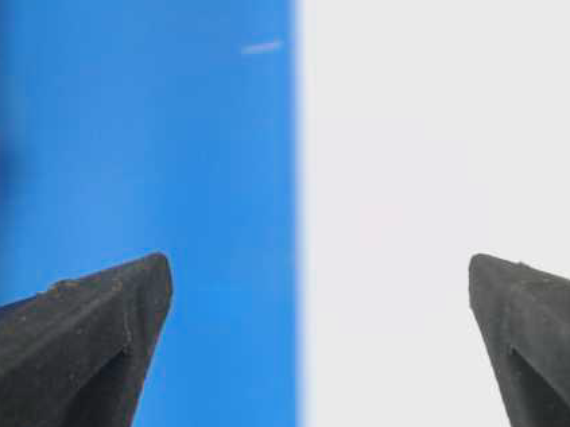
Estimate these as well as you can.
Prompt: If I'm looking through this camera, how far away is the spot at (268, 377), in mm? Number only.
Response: 261

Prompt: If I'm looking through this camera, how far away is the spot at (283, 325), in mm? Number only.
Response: 262

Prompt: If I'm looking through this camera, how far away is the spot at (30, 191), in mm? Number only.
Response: 261

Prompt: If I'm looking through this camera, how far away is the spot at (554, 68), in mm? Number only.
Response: 273

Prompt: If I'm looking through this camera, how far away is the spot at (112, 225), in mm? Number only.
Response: 261

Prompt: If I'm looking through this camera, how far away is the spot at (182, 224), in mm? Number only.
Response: 262

